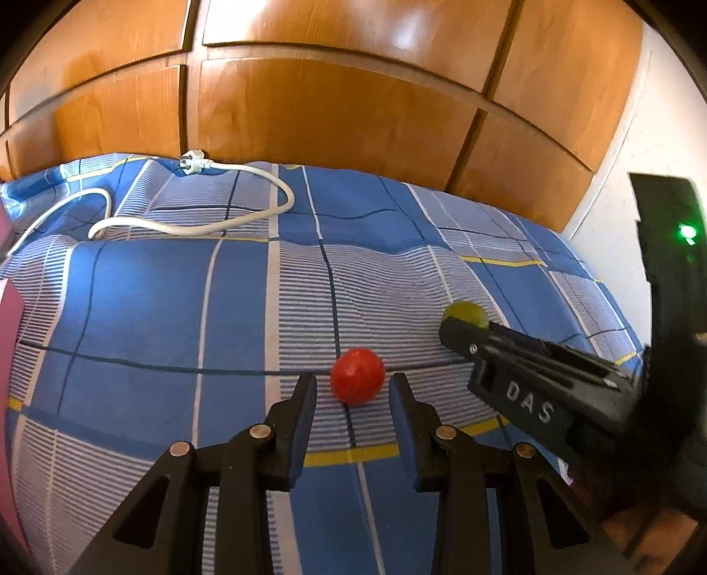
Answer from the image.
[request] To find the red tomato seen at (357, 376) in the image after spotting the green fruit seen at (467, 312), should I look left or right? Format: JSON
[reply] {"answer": "left"}
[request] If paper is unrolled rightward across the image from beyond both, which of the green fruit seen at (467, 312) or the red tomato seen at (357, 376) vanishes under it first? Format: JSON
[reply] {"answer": "the red tomato"}
